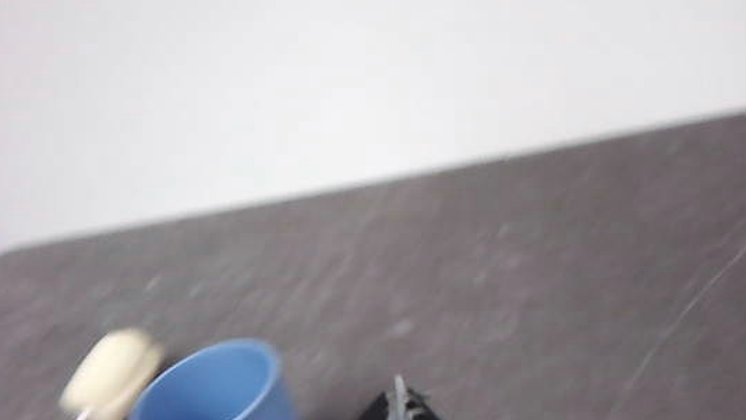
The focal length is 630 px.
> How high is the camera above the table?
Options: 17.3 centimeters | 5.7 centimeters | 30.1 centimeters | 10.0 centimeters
30.1 centimeters
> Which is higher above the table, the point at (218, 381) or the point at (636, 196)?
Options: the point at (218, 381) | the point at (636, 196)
the point at (218, 381)
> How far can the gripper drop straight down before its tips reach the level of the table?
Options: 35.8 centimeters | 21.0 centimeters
21.0 centimeters
